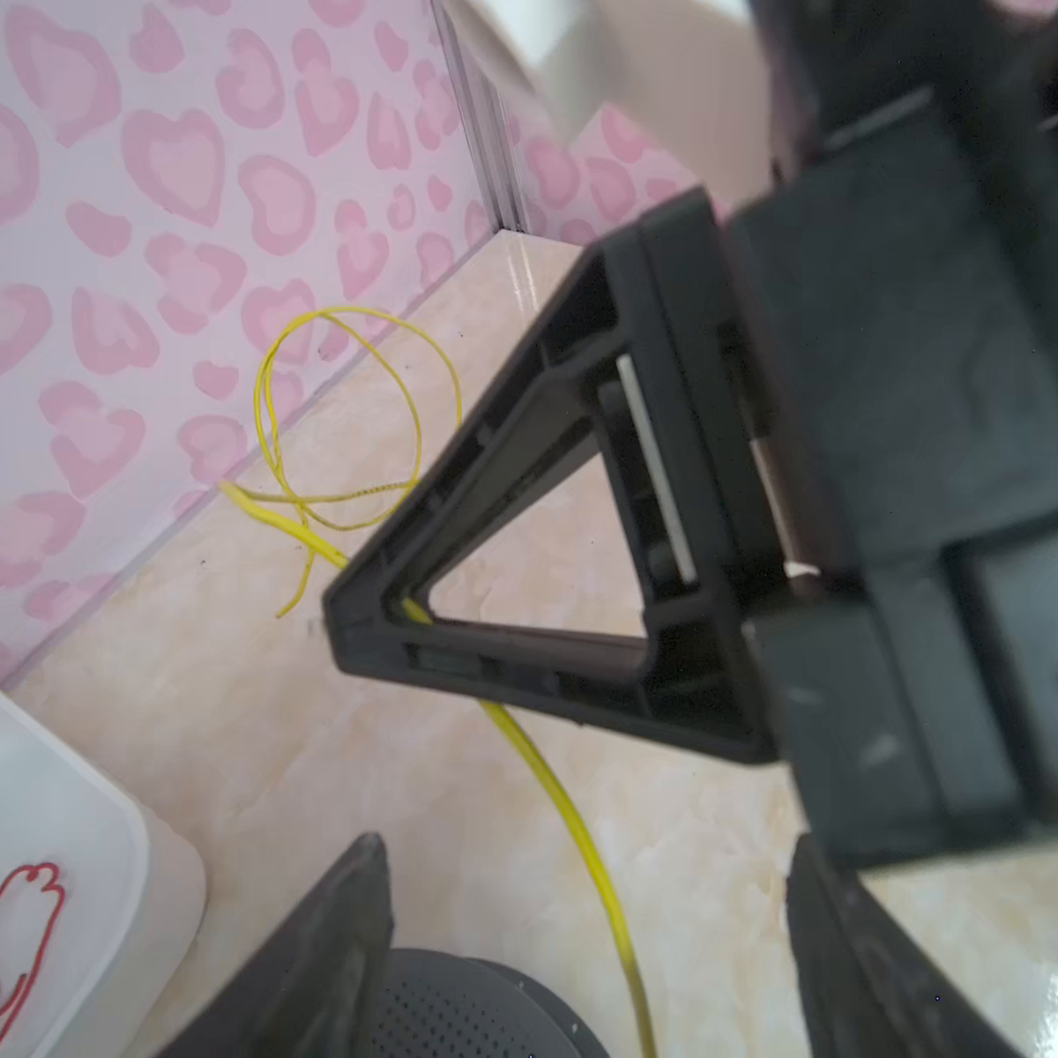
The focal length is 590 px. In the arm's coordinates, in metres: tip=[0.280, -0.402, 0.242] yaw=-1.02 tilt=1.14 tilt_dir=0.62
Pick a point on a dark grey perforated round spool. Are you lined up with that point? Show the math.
Dark grey perforated round spool: at (460, 1008)
Going straight down, the gripper lands at: (656, 978)
Offset right in the image ≈ -0.072 m
Offset up in the image ≈ -0.011 m
Image right, in the arm's axes = (cos(yaw), sin(yaw)) = (cos(-1.02), sin(-1.02)) = (0.523, -0.852)
Image up, in the arm's axes = (-sin(yaw), cos(yaw)) = (0.852, 0.523)
Move = offset right · image right + offset up · image up = -0.072 · (0.523, -0.852) + (-0.011) · (0.852, 0.523) = (-0.047, 0.056) m
Target = tip + move = (0.280, -0.402) + (-0.047, 0.056) = (0.233, -0.346) m
Length of the move = √((-0.047)² + 0.056²) = 0.073 m
Lined up (within 0.02 m)? 0.073 ≥ 0.02, so no
